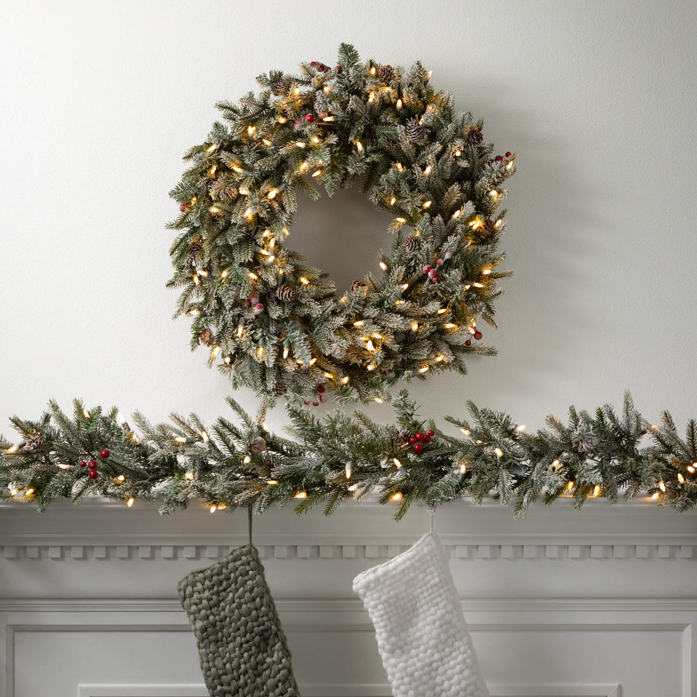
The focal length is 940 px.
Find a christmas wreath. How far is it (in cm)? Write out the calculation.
Location: (295, 295)
Endpoints: (236, 386), (437, 91)
Apparent size = sqrt((437 - 236)**2 + (386 - 91)**2) = 357 px
Real size ~ 73.0 cm
Depth = focal length * real size / apparent size = 940 * 73.0 / 357 = 192.2 cm
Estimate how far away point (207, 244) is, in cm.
190.3
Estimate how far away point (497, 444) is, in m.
1.765
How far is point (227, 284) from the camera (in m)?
1.894
